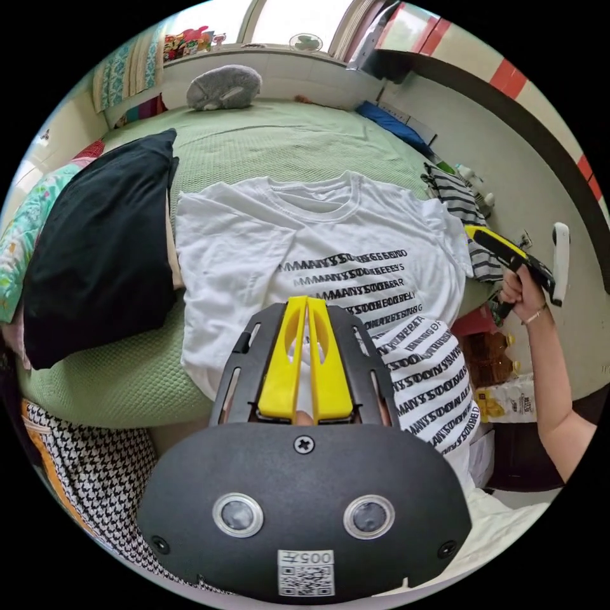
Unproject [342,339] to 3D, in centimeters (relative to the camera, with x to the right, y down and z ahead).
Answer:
(1.9, 1.6, 9.0)

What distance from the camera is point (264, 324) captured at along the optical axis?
0.097 m

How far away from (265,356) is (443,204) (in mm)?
586

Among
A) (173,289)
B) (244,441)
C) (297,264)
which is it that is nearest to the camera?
(244,441)

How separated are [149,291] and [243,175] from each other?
0.969ft

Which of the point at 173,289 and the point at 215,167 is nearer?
the point at 173,289

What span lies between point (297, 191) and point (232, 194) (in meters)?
0.122

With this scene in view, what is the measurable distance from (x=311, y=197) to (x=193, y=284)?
0.261 m

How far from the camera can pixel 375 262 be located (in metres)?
0.280

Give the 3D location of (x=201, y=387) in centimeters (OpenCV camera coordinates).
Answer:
(-13.6, 10.0, 19.2)

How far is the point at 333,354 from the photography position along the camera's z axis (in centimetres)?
8.3

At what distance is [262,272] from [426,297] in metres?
0.297

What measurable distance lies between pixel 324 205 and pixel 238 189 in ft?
0.530

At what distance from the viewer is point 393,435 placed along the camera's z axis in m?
0.047

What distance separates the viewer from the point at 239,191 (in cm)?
24.8

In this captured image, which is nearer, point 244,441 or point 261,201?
point 244,441

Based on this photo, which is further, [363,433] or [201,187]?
[201,187]

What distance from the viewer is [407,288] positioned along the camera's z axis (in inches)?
11.25

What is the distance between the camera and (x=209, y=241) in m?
0.231

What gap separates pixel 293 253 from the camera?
10.10 inches

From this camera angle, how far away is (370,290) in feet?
0.853

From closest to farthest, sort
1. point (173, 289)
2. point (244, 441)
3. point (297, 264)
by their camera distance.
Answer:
point (244, 441)
point (173, 289)
point (297, 264)

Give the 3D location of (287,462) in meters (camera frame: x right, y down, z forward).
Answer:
(-0.006, 0.046, 0.042)
